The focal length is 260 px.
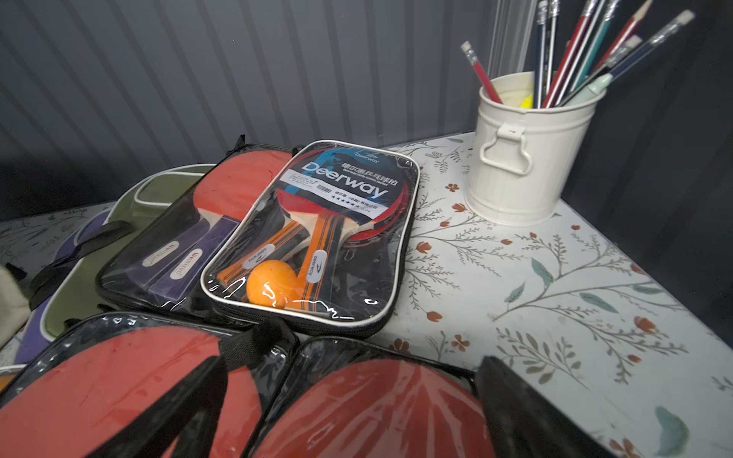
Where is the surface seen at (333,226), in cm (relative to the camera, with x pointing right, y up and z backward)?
(-2.3, -0.1, -25.5)

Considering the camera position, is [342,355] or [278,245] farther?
[278,245]

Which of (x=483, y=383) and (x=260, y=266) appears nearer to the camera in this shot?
(x=483, y=383)

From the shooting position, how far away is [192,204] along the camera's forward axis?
0.997 feet

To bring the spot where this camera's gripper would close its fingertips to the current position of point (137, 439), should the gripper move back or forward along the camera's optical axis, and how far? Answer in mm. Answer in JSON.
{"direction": "back", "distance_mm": 35}

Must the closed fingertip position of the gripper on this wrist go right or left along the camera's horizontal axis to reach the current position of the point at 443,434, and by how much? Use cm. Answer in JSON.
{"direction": "right", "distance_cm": 4.5}

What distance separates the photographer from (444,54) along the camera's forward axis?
15.33 inches

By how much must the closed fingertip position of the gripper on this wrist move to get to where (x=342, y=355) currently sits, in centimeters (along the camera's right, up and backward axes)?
(-1.0, -3.1, -7.9)

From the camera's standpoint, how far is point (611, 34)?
23.7cm

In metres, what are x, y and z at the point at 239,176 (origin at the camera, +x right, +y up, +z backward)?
(-0.155, 0.060, -0.342)

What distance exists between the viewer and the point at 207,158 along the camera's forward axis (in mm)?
481

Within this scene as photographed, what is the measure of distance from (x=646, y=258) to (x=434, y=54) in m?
0.351

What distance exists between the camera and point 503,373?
8.1 centimetres

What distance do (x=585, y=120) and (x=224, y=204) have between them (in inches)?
14.20

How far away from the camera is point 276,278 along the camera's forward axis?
0.208m

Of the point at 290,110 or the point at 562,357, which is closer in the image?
the point at 562,357

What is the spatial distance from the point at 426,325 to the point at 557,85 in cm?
24.1

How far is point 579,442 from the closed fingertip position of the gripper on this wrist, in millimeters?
62

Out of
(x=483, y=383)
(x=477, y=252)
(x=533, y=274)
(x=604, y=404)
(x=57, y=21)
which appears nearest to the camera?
(x=483, y=383)

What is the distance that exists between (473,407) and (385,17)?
426mm

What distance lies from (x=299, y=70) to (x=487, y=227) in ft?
1.126

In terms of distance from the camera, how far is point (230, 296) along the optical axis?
20.3 cm

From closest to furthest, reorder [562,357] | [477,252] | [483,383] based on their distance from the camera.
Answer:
[483,383] < [562,357] < [477,252]

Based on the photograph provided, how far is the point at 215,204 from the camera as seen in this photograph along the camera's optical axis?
304 mm

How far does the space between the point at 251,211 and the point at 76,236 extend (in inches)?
11.21

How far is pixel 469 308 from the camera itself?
223mm

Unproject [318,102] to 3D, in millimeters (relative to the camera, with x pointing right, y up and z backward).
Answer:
(-62, 190, -426)
